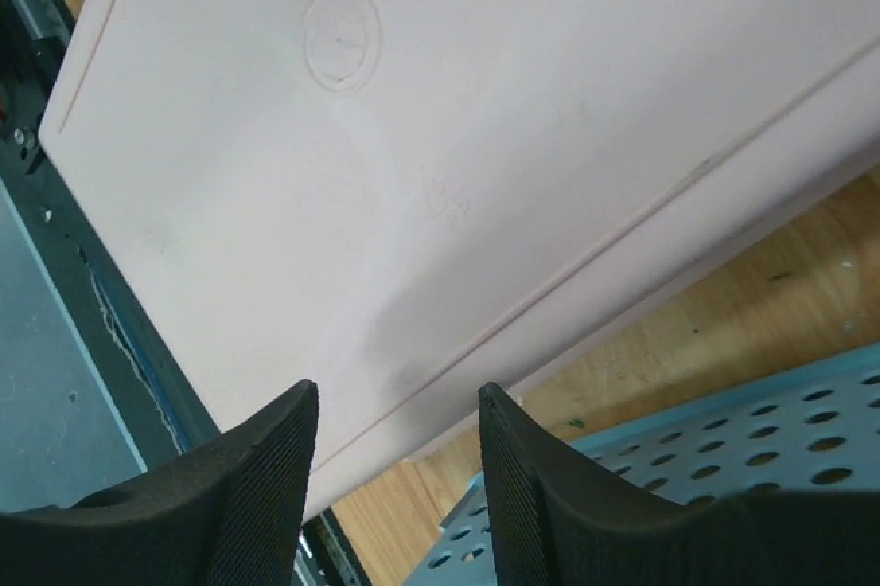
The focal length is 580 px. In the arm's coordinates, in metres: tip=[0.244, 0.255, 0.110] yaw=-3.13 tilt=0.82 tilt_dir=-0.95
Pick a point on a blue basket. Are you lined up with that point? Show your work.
Blue basket: pixel (871, 420)
Spot straight below the gripper: (403, 391)
Error right in the picture ≈ 0.104 m
Error up in the picture ≈ -0.002 m
Picture right, in the arm's axes = (cos(yaw), sin(yaw)) = (cos(-3.13), sin(-3.13)) = (-1.000, -0.012)
Picture up, in the arm's axes = (-sin(yaw), cos(yaw)) = (0.012, -1.000)
Move = error right · picture right + error up · picture up = 0.104 · (-1.000, -0.012) + (-0.002) · (0.012, -1.000) = (-0.104, 0.001) m
Goal = tip + move = (0.244, 0.255) + (-0.104, 0.001) = (0.140, 0.256) m
Distance to move = √((-0.104)² + 0.001²) = 0.104 m
Lined up (within 0.02 m)? 0.104 ≥ 0.02, so no
